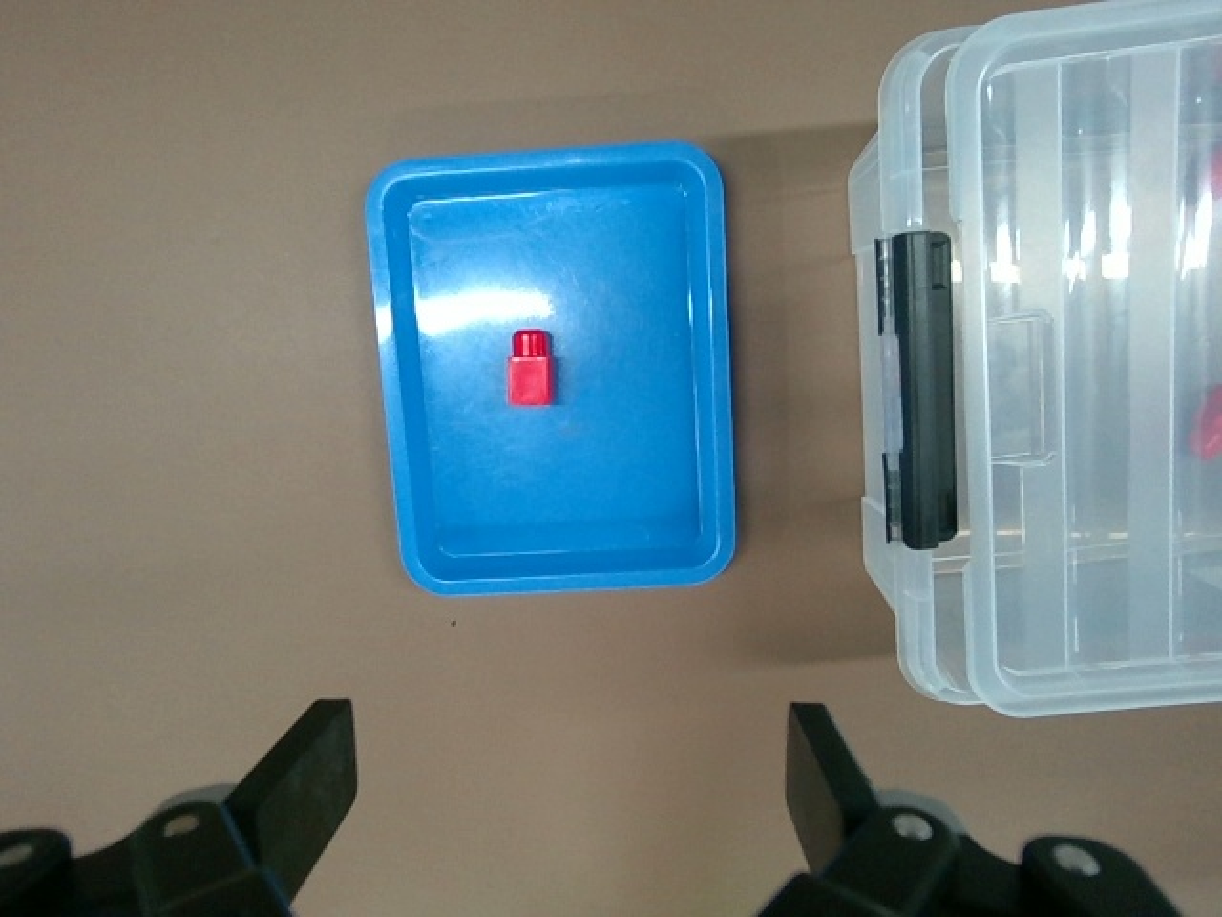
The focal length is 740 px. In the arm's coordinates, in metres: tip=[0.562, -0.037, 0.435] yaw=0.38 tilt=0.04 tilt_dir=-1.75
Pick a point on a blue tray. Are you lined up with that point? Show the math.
Blue tray: at (600, 488)
Where the gripper would land: (616, 477)
Gap right in the picture ≈ -0.013 m
Gap up in the picture ≈ -0.009 m
Picture right, in the arm's axes = (cos(yaw), sin(yaw)) = (cos(0.38), sin(0.38)) = (0.929, 0.371)
Picture up, in the arm's axes = (-sin(yaw), cos(yaw)) = (-0.371, 0.929)
Move = gap right * picture right + gap up * picture up = -0.013 * (0.929, 0.371) + (-0.009) * (-0.371, 0.929) = (-0.009, -0.013) m
Goal = tip + move = (0.562, -0.037) + (-0.009, -0.013) = (0.553, -0.050) m
Distance to move = sqrt((-0.009)^2 + (-0.013)^2) = 0.016 m
Lined up (within 0.02 m)? 0.016 < 0.02, so yes
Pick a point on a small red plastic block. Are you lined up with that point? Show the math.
Small red plastic block: at (531, 344)
Where the gripper would land: (616, 477)
Gap right in the picture ≈ -0.062 m
Gap up in the picture ≈ 0.107 m
Picture right, in the arm's axes = (cos(yaw), sin(yaw)) = (cos(0.38), sin(0.38)) = (0.929, 0.371)
Picture up, in the arm's axes = (-sin(yaw), cos(yaw)) = (-0.371, 0.929)
Move = gap right * picture right + gap up * picture up = -0.062 * (0.929, 0.371) + 0.107 * (-0.371, 0.929) = (-0.097, 0.076) m
Goal = tip + move = (0.562, -0.037) + (-0.097, 0.076) = (0.465, 0.039) m
Distance to move = sqrt((-0.097)^2 + 0.076^2) = 0.123 m
Lined up (within 0.02 m)? 0.123 >= 0.02, so no
